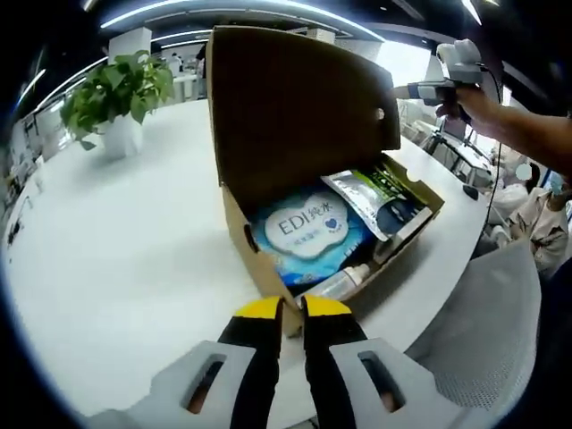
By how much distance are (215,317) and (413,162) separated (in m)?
0.727

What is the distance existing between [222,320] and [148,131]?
0.677 meters

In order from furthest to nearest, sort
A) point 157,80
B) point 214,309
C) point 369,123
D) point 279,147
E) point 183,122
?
point 183,122
point 157,80
point 369,123
point 279,147
point 214,309

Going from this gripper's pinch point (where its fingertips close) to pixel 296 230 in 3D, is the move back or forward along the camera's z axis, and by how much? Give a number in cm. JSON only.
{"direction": "forward", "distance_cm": 10.2}

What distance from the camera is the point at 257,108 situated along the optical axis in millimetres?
174

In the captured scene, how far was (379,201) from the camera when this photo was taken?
238 mm

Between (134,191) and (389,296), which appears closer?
(389,296)

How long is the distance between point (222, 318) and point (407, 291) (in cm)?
24.6

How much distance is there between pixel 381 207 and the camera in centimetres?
23.0

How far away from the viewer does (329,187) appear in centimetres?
26.7

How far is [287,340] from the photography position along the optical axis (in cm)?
16.6

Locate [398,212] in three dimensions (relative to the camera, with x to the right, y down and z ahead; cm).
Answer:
(14.5, -0.1, 23.1)

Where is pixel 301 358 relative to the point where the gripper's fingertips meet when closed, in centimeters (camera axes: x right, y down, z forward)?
(1.2, 10.1, 2.8)

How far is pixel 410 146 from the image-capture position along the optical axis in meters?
0.717

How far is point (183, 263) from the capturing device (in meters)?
0.207

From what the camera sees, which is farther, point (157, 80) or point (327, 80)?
point (157, 80)

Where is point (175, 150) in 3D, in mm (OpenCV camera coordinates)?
(-301, -160, 398)

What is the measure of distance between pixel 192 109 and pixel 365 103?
765 millimetres

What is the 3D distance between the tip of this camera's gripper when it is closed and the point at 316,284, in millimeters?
77

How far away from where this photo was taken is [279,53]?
5.79 inches

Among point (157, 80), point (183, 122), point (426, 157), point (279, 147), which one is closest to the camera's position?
point (279, 147)

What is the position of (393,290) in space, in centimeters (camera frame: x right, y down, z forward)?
(14.0, 10.9, 22.0)

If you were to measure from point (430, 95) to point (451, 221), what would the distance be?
0.331 m

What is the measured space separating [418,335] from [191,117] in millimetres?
876

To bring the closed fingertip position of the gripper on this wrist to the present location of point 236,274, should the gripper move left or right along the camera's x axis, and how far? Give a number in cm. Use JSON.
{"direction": "left", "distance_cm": 6.6}

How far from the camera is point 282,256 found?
0.208m
